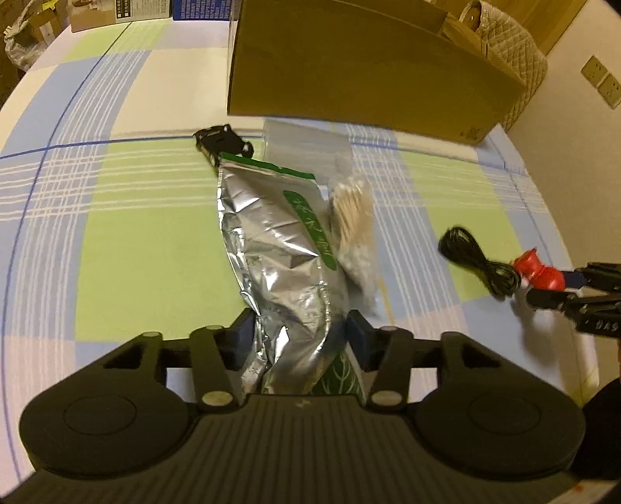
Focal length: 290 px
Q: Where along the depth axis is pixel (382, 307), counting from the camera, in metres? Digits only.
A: 0.201
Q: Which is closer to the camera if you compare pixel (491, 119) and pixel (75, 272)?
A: pixel (75, 272)
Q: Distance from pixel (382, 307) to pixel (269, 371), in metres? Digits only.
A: 0.109
